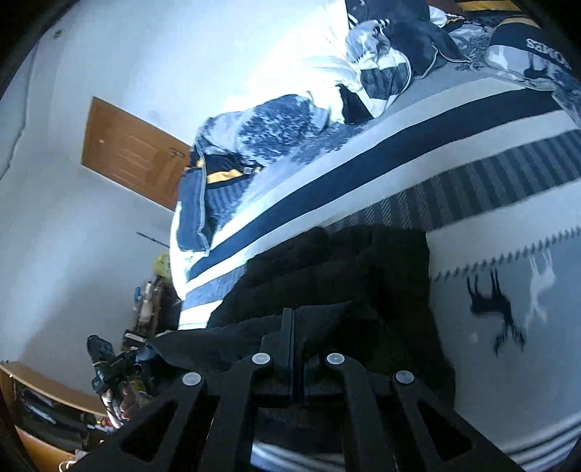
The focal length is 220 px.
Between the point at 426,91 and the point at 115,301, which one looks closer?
the point at 426,91

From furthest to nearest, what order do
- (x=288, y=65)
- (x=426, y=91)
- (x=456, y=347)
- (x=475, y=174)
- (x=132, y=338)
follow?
1. (x=132, y=338)
2. (x=288, y=65)
3. (x=426, y=91)
4. (x=475, y=174)
5. (x=456, y=347)

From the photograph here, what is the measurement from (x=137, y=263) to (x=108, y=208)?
78.0 cm

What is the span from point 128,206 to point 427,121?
112.57 inches

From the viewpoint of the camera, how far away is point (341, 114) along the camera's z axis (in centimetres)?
53.6

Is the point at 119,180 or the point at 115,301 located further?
the point at 119,180

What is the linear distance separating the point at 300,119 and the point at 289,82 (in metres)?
0.131

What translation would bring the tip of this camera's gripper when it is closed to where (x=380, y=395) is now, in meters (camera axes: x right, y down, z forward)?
(0.030, 0.014, -0.064)

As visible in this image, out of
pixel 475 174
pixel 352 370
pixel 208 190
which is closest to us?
pixel 352 370

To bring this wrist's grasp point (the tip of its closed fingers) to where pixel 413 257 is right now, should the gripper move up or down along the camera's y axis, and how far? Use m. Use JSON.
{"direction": "up", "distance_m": 0.034}

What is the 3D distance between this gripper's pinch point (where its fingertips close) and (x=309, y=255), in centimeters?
26.9

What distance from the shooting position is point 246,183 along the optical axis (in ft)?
3.018

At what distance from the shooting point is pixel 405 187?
1.139ft

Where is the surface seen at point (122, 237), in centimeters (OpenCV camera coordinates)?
(-188.8, -20.1, 191.3)

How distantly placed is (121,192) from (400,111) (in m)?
2.900

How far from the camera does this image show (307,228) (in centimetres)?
50.6

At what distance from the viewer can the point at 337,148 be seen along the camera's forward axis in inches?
21.42

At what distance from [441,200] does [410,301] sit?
0.576 feet

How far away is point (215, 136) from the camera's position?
82.4 cm

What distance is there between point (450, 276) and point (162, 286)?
2.024m

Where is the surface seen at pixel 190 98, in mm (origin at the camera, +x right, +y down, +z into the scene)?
(-869, -1319, 1380)

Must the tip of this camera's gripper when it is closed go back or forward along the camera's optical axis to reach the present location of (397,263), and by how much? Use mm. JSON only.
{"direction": "forward", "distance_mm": 133}

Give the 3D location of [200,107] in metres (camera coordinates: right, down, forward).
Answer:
(-0.803, -1.260, 1.475)

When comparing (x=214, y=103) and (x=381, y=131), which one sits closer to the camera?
(x=381, y=131)

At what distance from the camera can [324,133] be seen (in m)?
0.621

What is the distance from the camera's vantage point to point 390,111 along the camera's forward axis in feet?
1.444

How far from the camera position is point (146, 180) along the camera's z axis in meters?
2.091
